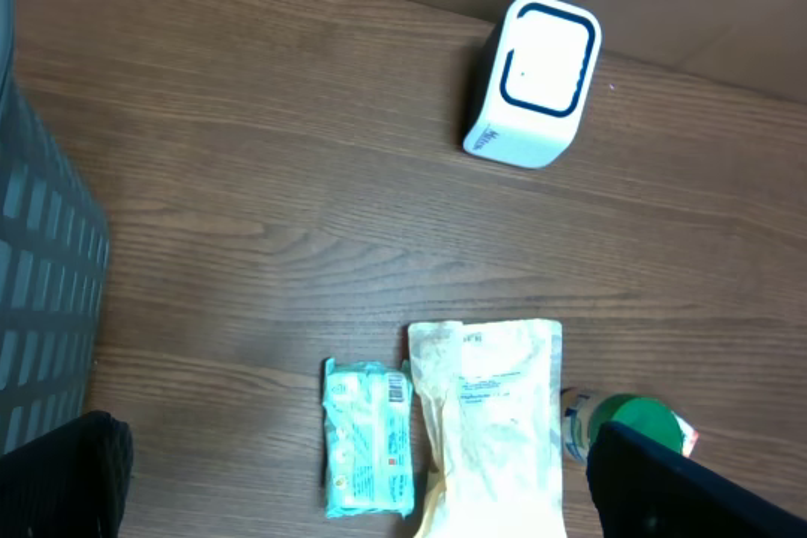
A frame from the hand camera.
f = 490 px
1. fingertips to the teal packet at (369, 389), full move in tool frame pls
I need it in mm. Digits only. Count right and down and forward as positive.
11, 194, 247
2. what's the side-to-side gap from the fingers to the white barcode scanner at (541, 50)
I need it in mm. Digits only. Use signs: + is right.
159
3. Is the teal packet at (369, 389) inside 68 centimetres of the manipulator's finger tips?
yes
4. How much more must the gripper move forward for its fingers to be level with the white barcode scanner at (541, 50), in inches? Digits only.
15.1
